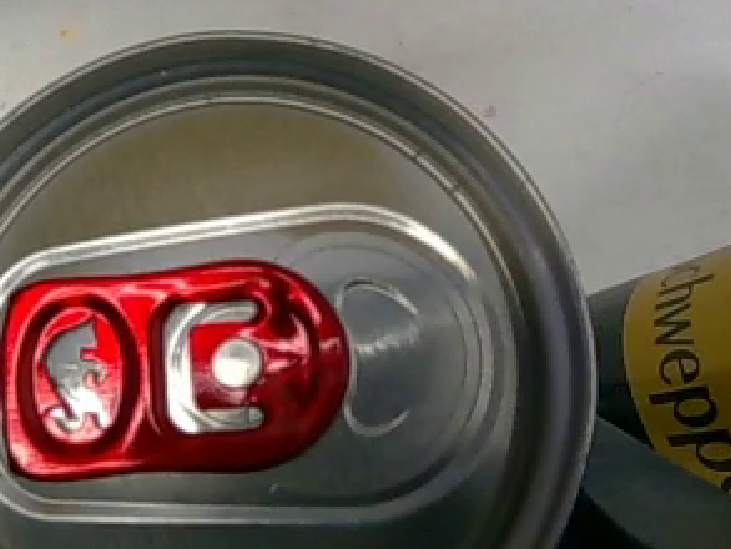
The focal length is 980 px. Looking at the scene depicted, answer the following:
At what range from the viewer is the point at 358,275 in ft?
0.26

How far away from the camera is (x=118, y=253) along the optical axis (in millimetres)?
80

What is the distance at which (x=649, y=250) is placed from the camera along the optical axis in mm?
232

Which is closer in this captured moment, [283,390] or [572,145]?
[283,390]

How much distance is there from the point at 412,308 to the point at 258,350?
1.3 cm

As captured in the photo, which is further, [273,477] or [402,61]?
[402,61]

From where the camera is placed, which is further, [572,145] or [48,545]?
[572,145]

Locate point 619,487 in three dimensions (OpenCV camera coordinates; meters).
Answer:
(0.022, 0.018, 0.085)

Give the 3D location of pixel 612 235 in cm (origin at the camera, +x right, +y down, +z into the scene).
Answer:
(5.7, -0.9, 23.0)

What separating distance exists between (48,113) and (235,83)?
0.02m

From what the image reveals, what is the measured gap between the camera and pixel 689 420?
0.441 feet

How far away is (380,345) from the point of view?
0.259 ft

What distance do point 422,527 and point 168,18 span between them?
0.528 feet

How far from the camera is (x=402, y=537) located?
3.06 inches

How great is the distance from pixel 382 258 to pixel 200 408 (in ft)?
0.06

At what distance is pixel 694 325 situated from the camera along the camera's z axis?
137 millimetres

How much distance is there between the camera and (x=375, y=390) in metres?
0.08

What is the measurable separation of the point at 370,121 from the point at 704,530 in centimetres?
4.2

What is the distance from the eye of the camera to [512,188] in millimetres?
84

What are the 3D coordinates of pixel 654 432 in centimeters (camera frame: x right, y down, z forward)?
(4.1, 2.2, 14.1)

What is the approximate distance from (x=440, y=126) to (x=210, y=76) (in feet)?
0.07
